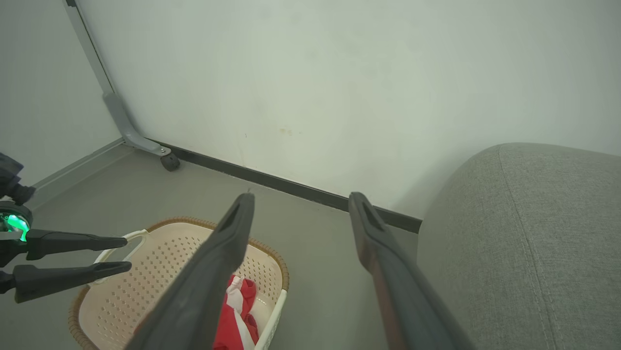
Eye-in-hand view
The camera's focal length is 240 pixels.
Query: Can you see whether the seat at (524,243) or the spot at (377,251) is farther from the camera?
Result: The seat at (524,243).
Query: I need the actual distance from the wheeled metal frame leg at (131,133) to the basket at (164,262), not the on-screen one.
Result: Around 57.4 cm.
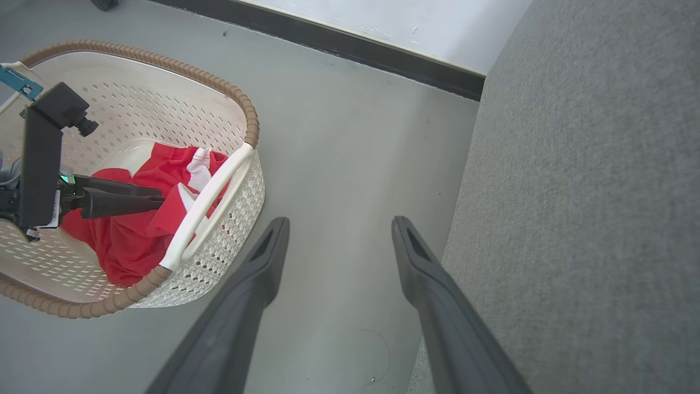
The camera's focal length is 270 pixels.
Query: Can you see whether the large grey fabric-upholstered seat cushion at (590,192) or the basket at (240,98) is farther from the camera?
Result: The basket.
Query: I need the actual distance from the white handle at (202,208) to the spot at (313,261), not the on-screen one.
Result: Around 17.7 cm.
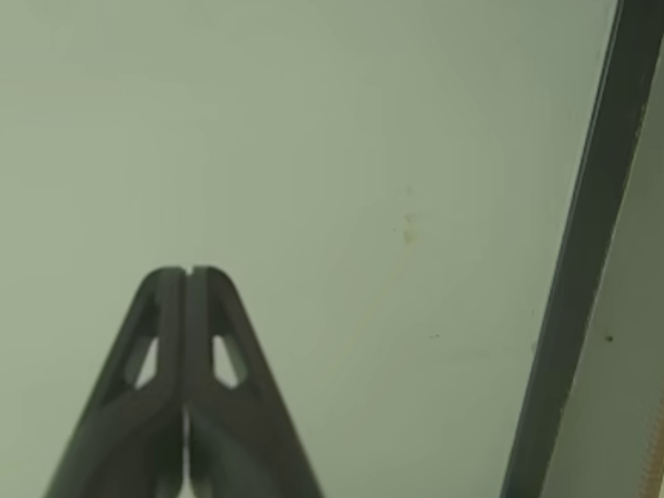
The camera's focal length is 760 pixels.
Query: Can you see whether the spot at (379,387) or the spot at (284,222) is farther from the camera?
Result: The spot at (379,387).
Query: I need the actual distance from the spot at (450,339) to the spot at (74,116), not the on-screen one.
Result: Around 44.0 cm.
